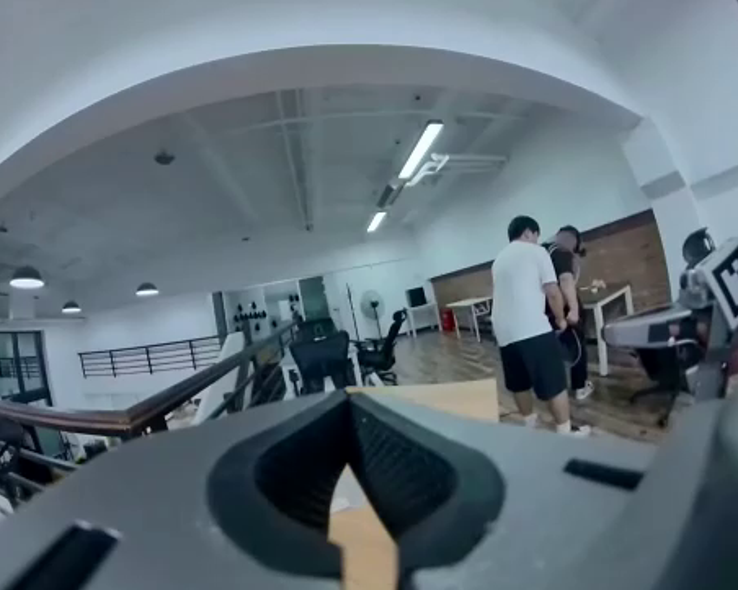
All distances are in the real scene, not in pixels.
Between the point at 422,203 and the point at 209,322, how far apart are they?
18.583 feet

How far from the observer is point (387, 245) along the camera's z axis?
19.220 feet

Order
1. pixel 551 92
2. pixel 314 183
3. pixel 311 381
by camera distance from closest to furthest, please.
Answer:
pixel 551 92 → pixel 311 381 → pixel 314 183

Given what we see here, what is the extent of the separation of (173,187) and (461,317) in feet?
19.464

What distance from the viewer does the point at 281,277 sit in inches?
207.46

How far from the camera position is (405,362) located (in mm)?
4152

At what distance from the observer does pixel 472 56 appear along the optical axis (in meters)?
0.753

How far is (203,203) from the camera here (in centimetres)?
361.1

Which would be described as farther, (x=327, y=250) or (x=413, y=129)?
(x=327, y=250)

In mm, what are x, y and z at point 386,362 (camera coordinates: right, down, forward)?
(219, 849, 3084)

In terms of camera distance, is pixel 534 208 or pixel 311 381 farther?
pixel 534 208

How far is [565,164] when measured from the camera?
7.652 feet

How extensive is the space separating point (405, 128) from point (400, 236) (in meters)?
3.195

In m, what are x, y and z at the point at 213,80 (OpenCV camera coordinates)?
(-0.579, -0.795, 0.614)

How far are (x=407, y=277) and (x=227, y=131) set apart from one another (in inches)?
182.97

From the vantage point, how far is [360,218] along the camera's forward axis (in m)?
5.678

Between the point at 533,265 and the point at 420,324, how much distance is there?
14.783 feet

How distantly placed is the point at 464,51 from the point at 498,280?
1.320 metres

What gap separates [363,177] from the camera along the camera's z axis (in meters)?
4.055

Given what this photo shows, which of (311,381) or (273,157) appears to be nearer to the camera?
(311,381)

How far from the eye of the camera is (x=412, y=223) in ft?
19.828

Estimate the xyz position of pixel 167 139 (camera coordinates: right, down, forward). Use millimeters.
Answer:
(-2324, -1754, 1972)

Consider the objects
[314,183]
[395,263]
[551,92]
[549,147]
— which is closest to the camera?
[551,92]
